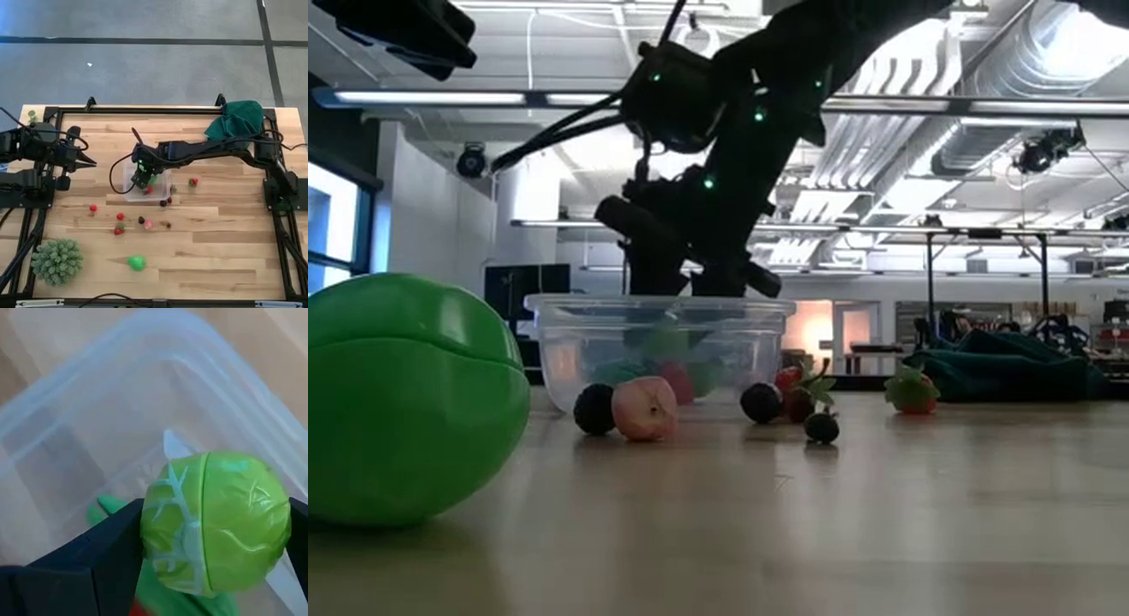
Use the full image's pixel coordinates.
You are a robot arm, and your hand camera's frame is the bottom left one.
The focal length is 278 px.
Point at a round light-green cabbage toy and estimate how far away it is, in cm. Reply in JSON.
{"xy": [217, 521], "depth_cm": 8.1}
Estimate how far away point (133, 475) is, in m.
0.157
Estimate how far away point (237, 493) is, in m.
0.082
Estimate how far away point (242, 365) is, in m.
0.159
